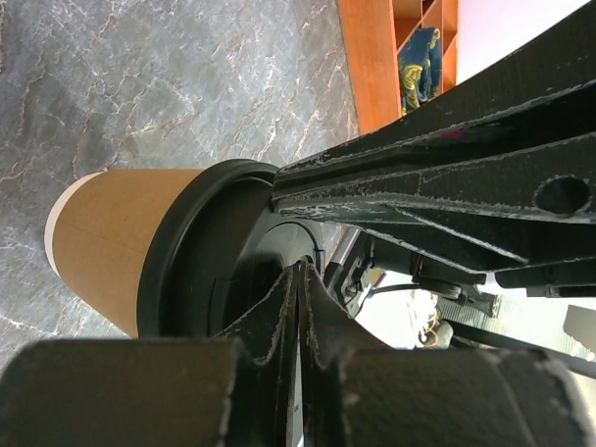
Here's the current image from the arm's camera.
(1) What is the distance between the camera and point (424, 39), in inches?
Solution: It's about 15.1 inches away.
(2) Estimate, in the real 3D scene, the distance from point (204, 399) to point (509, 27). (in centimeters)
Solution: Approximately 65.7 centimeters.
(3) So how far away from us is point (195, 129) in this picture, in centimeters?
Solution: The camera is 23.0 centimeters from point (195, 129).
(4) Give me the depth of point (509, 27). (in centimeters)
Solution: 53.5 centimeters from the camera.
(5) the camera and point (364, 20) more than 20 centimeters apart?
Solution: yes
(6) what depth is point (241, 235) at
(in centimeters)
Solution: Around 11.8 centimeters.
